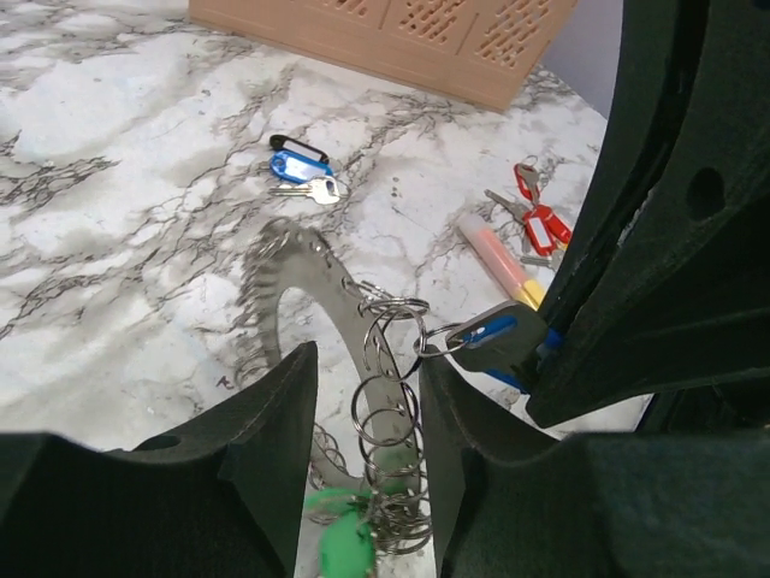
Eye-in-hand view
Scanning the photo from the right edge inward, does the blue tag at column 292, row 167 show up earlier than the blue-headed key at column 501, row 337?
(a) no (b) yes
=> a
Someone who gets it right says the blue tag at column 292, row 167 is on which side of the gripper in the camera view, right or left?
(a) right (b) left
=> b
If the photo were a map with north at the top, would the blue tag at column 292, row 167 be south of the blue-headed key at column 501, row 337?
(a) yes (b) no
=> b
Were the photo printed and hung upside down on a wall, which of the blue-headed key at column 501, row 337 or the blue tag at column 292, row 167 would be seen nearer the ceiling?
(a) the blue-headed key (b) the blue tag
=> a
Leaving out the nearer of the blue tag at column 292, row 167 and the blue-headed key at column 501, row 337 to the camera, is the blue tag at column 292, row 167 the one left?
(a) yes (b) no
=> a
